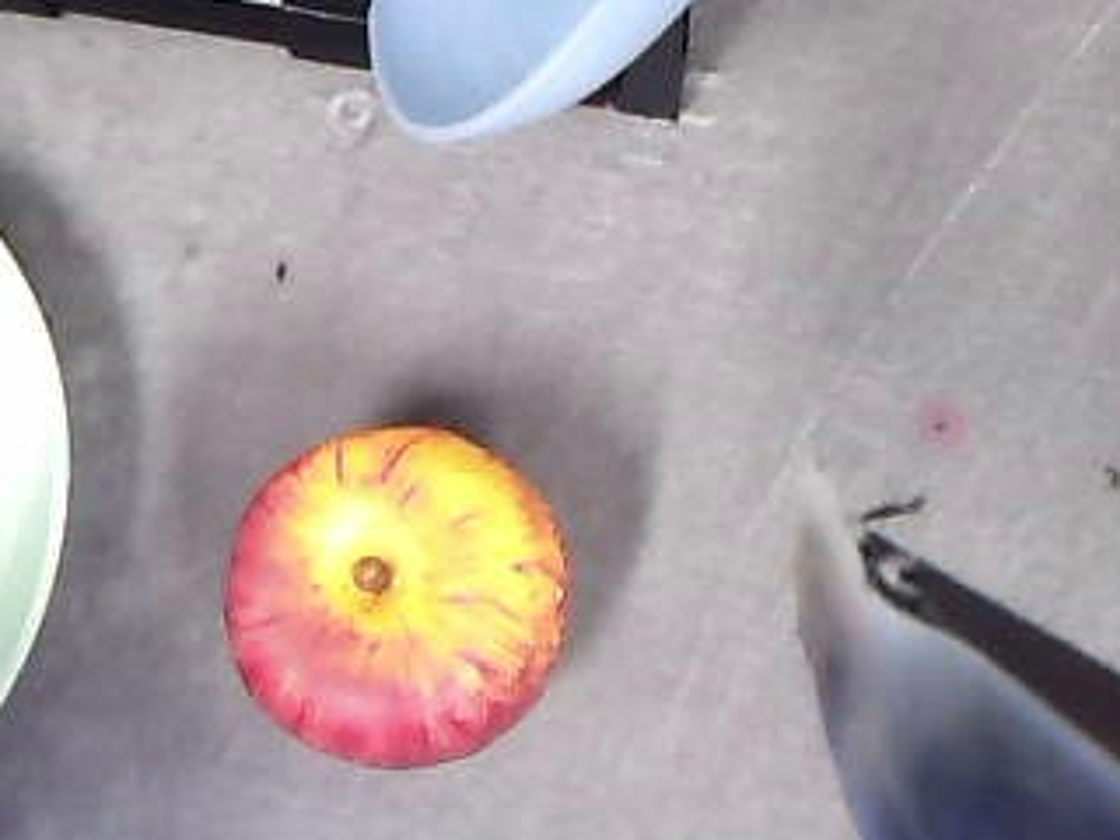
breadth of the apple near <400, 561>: 68 millimeters.
